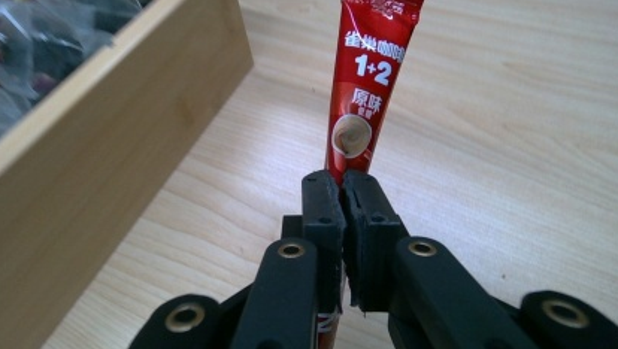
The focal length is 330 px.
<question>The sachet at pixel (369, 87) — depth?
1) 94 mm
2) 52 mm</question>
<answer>1</answer>
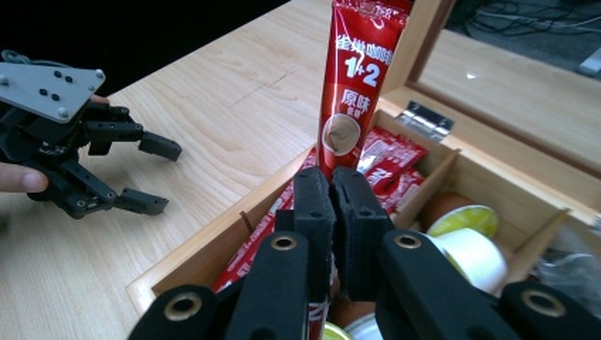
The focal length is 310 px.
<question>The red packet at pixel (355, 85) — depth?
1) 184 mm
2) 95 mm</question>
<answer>2</answer>
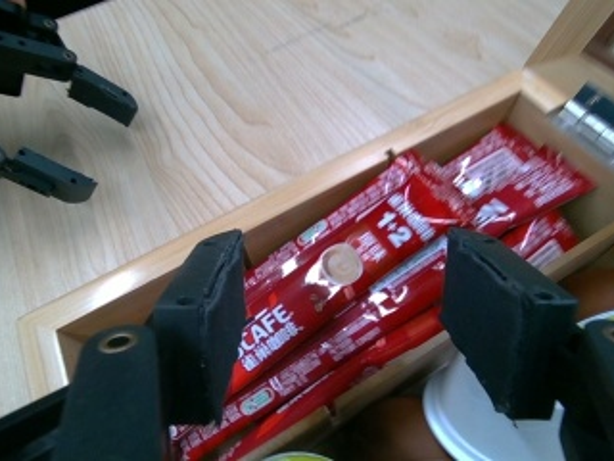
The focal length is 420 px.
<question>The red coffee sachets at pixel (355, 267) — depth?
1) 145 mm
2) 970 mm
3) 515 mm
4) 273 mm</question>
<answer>1</answer>
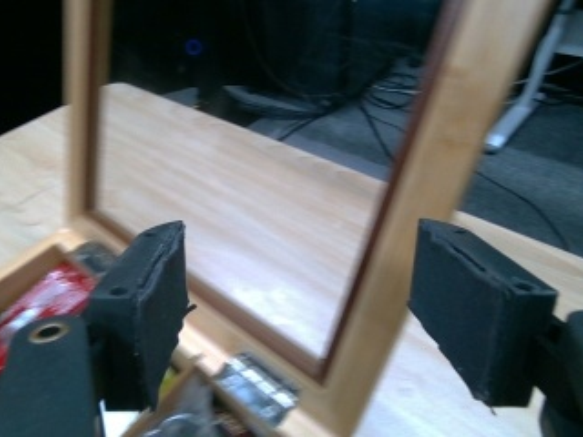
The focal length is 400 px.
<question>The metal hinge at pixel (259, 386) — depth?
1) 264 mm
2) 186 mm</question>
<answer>2</answer>
